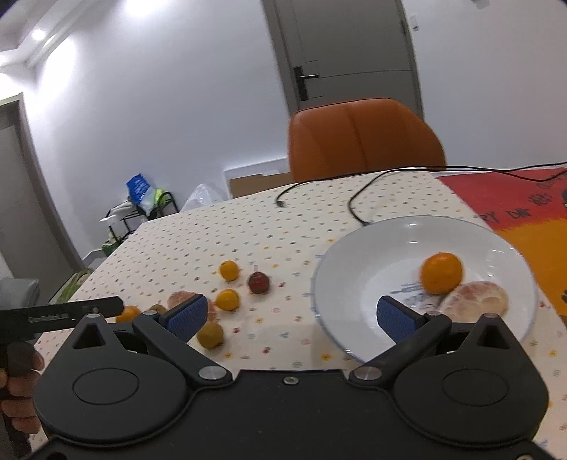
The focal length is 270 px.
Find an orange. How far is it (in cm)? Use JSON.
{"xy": [442, 270], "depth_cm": 20.6}
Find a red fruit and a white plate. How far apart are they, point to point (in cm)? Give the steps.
Red fruit: at (258, 283), depth ≈ 28.7 cm
White plate: at (379, 259), depth ≈ 27.7 cm
Gap across the image ≈ 13.4 cm
Depth gap = 28.7 - 27.7 = 1.0 cm
Straight-line distance = √(gap across the image² + depth gap²) = √(13.4² + 1.0²) = 13.4 cm
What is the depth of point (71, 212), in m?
2.022
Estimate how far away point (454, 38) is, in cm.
79.3
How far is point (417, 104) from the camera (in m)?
1.455
